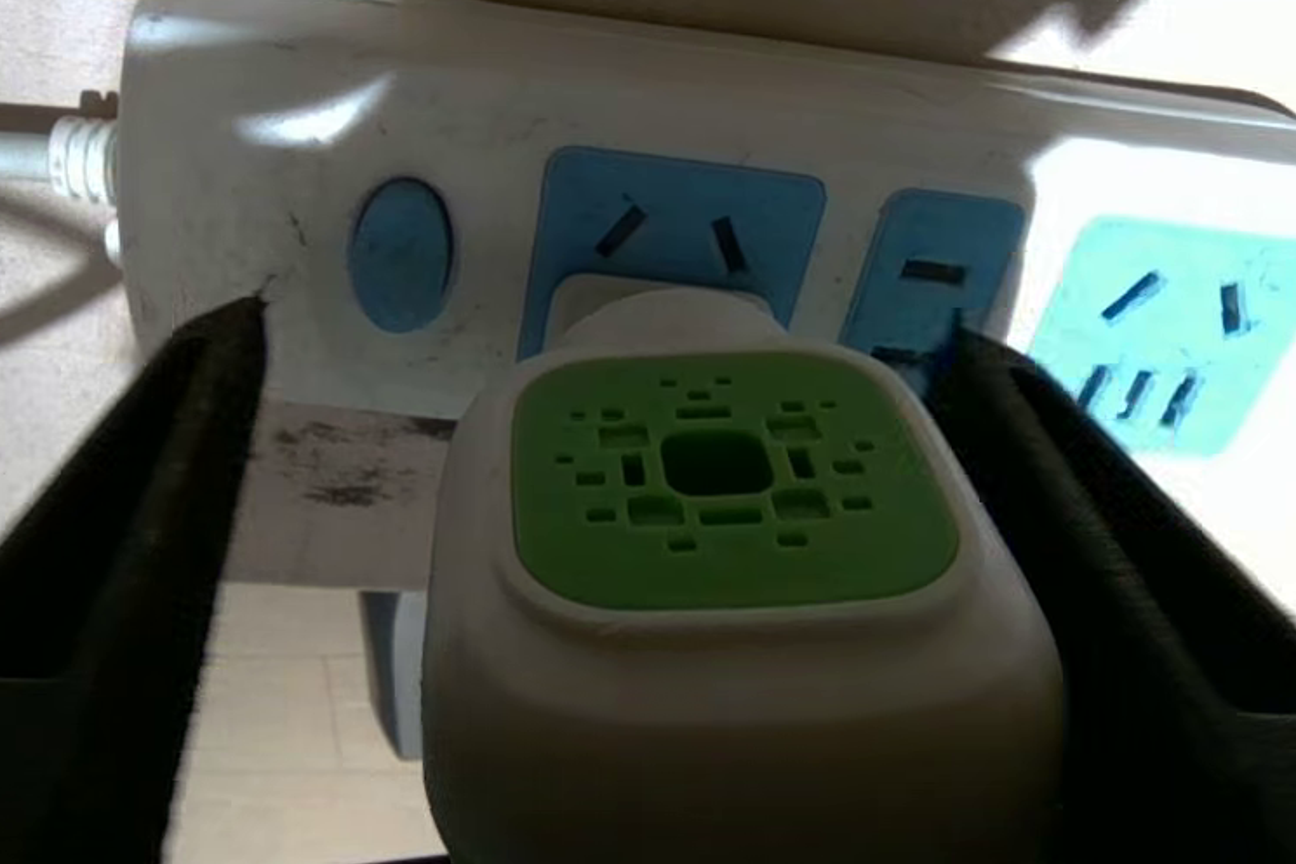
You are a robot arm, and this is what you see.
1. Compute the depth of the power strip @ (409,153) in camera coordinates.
Looking through the camera, the power strip @ (409,153) is about 13.7 centimetres away.
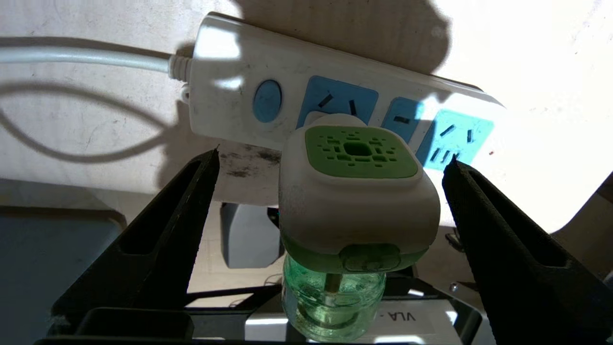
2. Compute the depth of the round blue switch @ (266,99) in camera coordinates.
Looking through the camera, the round blue switch @ (266,99) is about 14.7 centimetres away.
